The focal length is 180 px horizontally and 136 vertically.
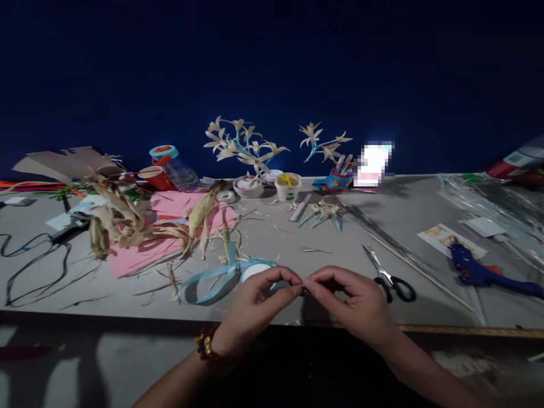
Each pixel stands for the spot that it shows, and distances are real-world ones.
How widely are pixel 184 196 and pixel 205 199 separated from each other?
101 mm

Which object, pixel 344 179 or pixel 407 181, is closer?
pixel 344 179

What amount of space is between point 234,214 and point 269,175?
19.7 cm

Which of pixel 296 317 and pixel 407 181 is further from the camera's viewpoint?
pixel 407 181

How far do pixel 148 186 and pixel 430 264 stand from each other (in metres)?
0.840

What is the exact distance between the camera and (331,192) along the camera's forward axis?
54.3 cm

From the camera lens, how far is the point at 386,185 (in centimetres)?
55.6

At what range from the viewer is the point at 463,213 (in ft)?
1.528

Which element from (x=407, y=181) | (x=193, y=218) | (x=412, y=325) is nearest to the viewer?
(x=412, y=325)

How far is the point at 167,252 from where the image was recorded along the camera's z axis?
42.2 centimetres

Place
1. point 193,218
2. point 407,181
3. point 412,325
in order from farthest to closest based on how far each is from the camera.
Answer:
point 407,181 > point 193,218 > point 412,325

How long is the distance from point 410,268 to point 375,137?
0.633 meters

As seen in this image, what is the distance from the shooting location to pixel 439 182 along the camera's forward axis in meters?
0.550

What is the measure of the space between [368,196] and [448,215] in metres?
0.190

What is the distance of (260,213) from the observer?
1.631 feet

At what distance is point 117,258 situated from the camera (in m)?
0.426

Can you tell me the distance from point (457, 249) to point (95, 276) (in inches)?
31.67

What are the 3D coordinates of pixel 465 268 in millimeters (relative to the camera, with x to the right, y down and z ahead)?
(380, 167, 362)

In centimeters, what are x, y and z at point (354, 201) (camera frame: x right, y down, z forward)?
(23.8, -0.9, 51.7)

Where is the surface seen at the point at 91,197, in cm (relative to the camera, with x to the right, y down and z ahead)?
(-61.7, -2.8, 58.6)

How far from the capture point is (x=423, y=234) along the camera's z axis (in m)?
0.430

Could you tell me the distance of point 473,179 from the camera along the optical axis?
54.6cm
